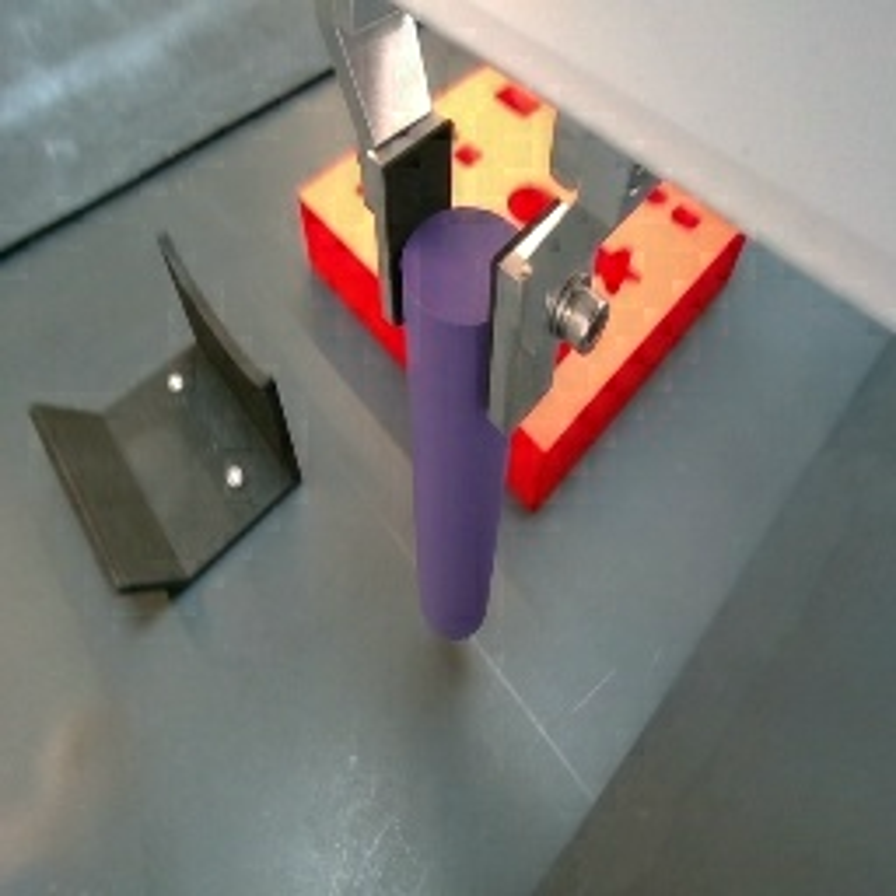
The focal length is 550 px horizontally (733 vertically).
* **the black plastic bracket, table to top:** 6.1cm
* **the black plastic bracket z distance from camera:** 33.0cm
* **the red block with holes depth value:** 35.2cm
